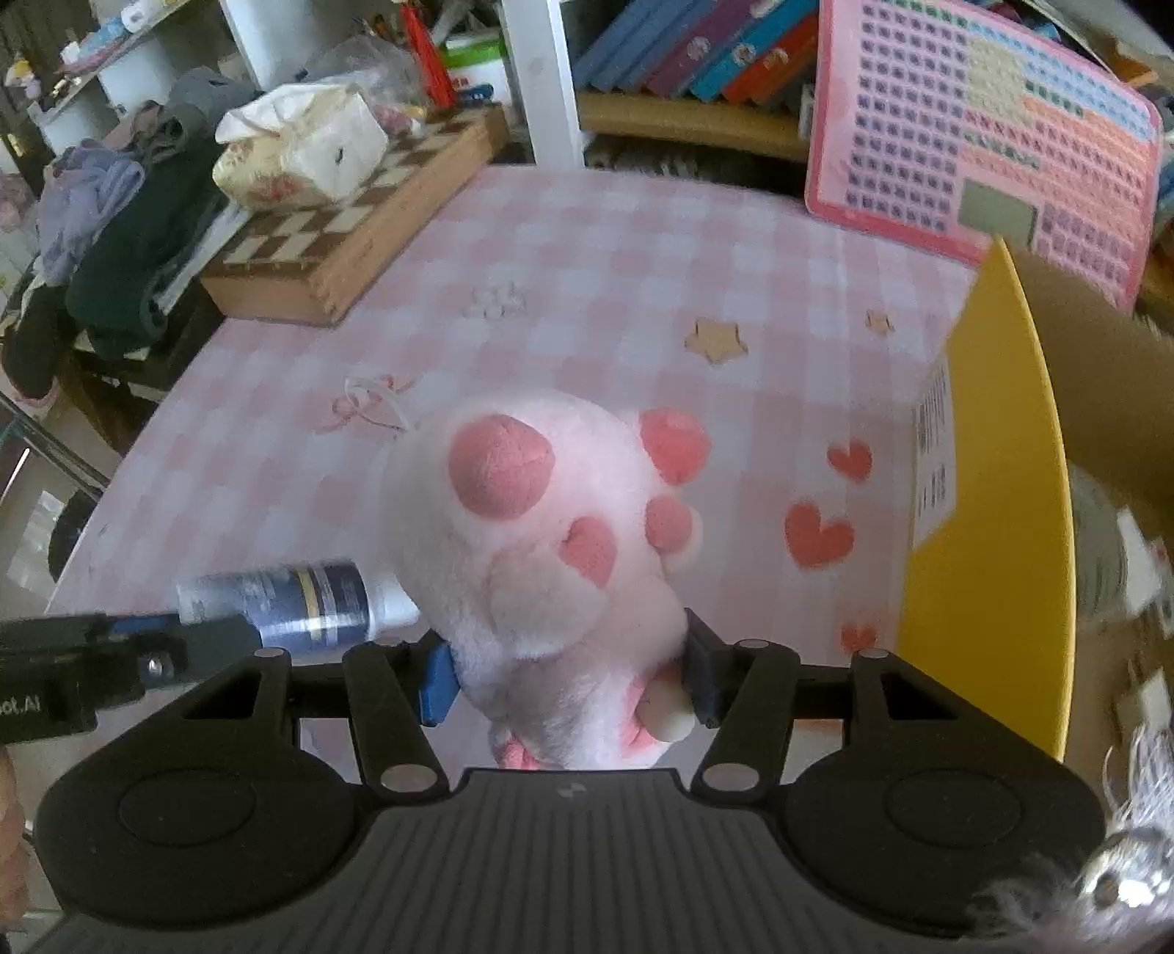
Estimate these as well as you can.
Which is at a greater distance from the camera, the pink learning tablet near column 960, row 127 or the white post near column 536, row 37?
white post
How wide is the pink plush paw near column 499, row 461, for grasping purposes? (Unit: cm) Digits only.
1.7
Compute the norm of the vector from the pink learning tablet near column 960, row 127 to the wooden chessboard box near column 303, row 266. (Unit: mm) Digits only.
477
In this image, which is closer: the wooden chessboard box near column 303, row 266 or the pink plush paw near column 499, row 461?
pink plush paw
